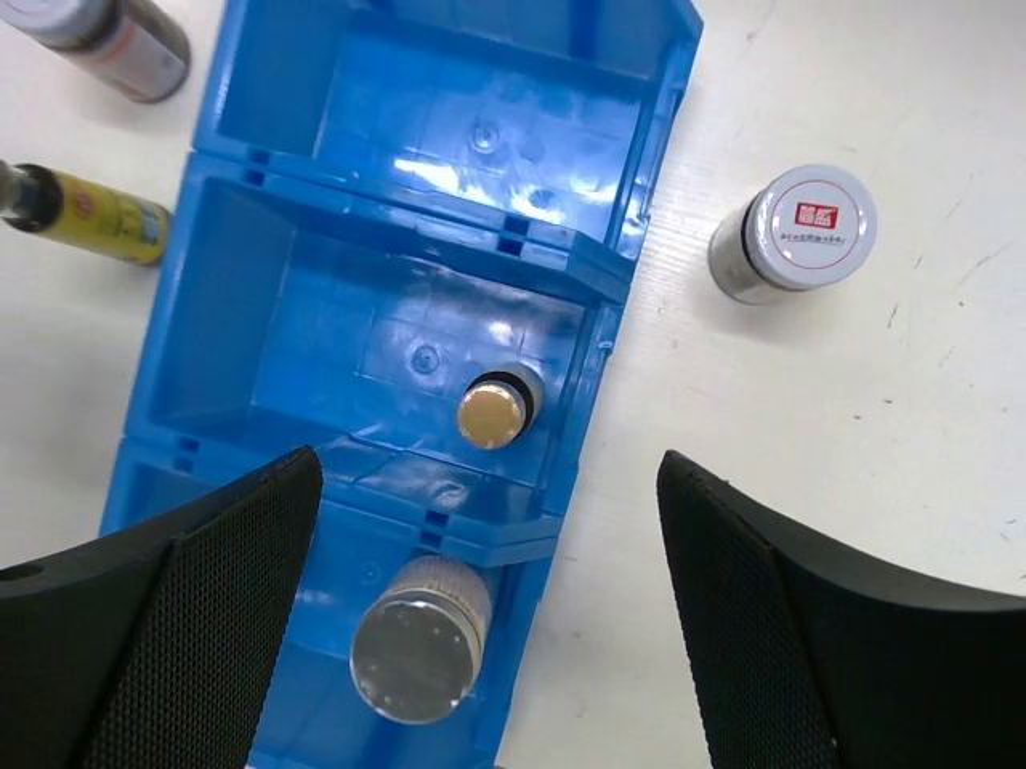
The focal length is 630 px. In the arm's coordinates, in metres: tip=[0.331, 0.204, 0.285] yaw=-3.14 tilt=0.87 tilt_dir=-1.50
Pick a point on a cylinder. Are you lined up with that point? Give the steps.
Cylinder: at (419, 641)
Where the gripper would land if lowered vertically: (521, 428)
Error right in the image: about -0.044 m
Error up in the image: about -0.095 m
Image right, in the arm's axes = (cos(yaw), sin(yaw)) = (cos(-3.14), sin(-3.14)) = (-1.000, -0.002)
Image up, in the arm's axes = (-sin(yaw), cos(yaw)) = (0.002, -1.000)
Move = error right * image right + error up * image up = -0.044 * (-1.000, -0.002) + (-0.095) * (0.002, -1.000) = (0.044, 0.095) m
Target = tip + move = (0.331, 0.204) + (0.044, 0.095) = (0.375, 0.299) m
Length of the move = sqrt(0.044^2 + 0.095^2) = 0.105 m
Lined up (within 0.02 m)? 0.105 >= 0.02, so no
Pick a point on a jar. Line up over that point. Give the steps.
Jar: at (803, 233)
Where the gripper would land if lowered vertically: (521, 428)
Error right in the image: about 0.136 m
Error up in the image: about 0.097 m
Image right, in the arm's axes = (cos(yaw), sin(yaw)) = (cos(-3.14), sin(-3.14)) = (-1.000, -0.002)
Image up, in the arm's axes = (-sin(yaw), cos(yaw)) = (0.002, -1.000)
Move = error right * image right + error up * image up = 0.136 * (-1.000, -0.002) + 0.097 * (0.002, -1.000) = (-0.136, -0.097) m
Target = tip + move = (0.331, 0.204) + (-0.136, -0.097) = (0.195, 0.107) m
Length of the move = sqrt((-0.136)^2 + (-0.097)^2) = 0.167 m
Already lined up (within 0.02 m)? 0.167 >= 0.02, so no
